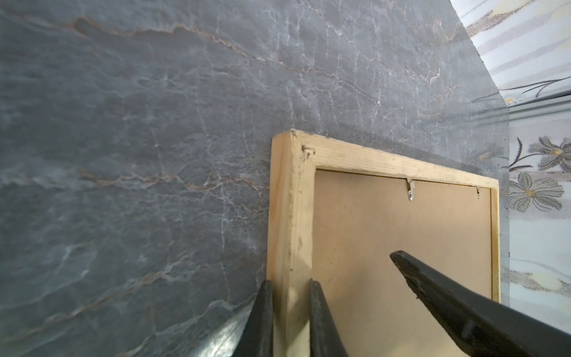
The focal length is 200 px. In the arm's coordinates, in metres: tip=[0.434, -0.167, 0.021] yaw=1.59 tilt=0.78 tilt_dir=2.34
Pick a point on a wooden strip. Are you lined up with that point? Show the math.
Wooden strip: pixel (337, 155)
Spot straight below the gripper: (290, 291)
Error right in the image ≈ 0.028 m
Error up in the image ≈ 0.061 m
Image right, in the arm's axes = (cos(yaw), sin(yaw)) = (cos(1.59), sin(1.59)) = (-0.019, 1.000)
Image up, in the arm's axes = (-sin(yaw), cos(yaw)) = (-1.000, -0.019)
Move = error right × image right + error up × image up = 0.028 × (-0.019, 1.000) + 0.061 × (-1.000, -0.019) = (-0.062, 0.027) m
Target = tip + move = (0.434, -0.167) + (-0.062, 0.027) = (0.372, -0.140) m
Length of the move = √((-0.062)² + 0.027²) = 0.068 m
Lined up (within 0.02 m)? 0.068 ≥ 0.02, so no
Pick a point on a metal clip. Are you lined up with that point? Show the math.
Metal clip: pixel (409, 181)
Spot straight below the gripper: (290, 291)
Error right in the image ≈ 0.126 m
Error up in the image ≈ 0.049 m
Image right, in the arm's axes = (cos(yaw), sin(yaw)) = (cos(1.59), sin(1.59)) = (-0.019, 1.000)
Image up, in the arm's axes = (-sin(yaw), cos(yaw)) = (-1.000, -0.019)
Move = error right × image right + error up × image up = 0.126 × (-0.019, 1.000) + 0.049 × (-1.000, -0.019) = (-0.051, 0.125) m
Target = tip + move = (0.434, -0.167) + (-0.051, 0.125) = (0.383, -0.042) m
Length of the move = √((-0.051)² + 0.125²) = 0.135 m
Lined up (within 0.02 m)? 0.135 ≥ 0.02, so no
